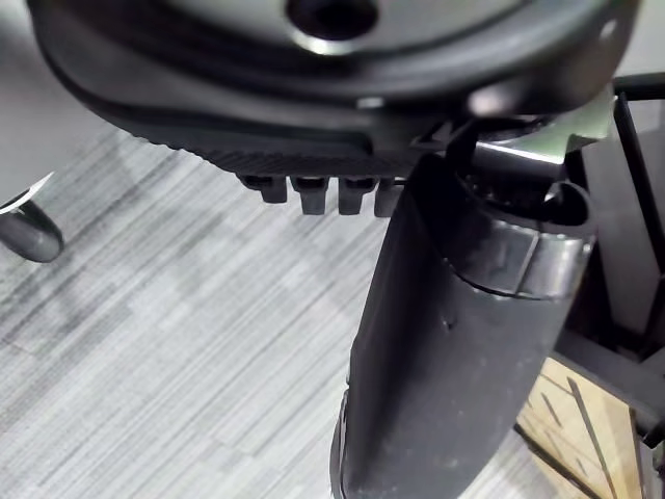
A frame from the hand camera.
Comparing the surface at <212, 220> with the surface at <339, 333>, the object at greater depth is the surface at <339, 333>.
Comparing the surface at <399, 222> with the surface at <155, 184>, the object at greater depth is the surface at <155, 184>.
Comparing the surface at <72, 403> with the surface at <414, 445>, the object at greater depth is the surface at <72, 403>.
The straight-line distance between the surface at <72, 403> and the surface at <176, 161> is 52 cm.
